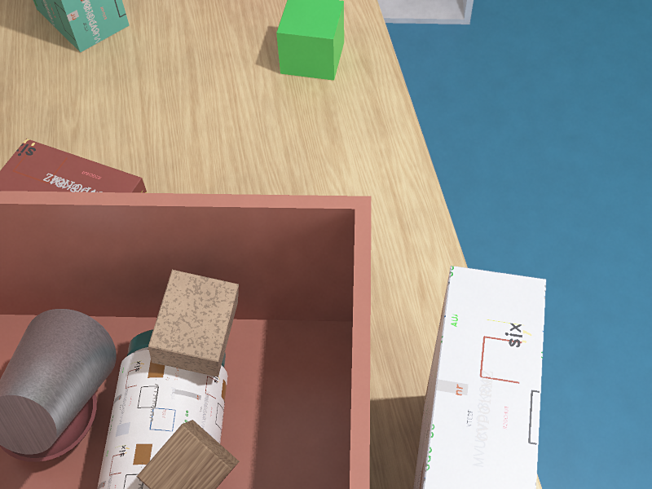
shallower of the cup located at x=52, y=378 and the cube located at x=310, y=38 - the cup
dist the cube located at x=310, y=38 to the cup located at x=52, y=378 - 17.3 inches
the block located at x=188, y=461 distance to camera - 20.4 inches
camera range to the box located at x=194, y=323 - 23.0 inches
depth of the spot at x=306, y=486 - 25.0 inches
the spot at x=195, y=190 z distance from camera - 31.6 inches
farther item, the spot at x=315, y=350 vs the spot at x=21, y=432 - the spot at x=315, y=350
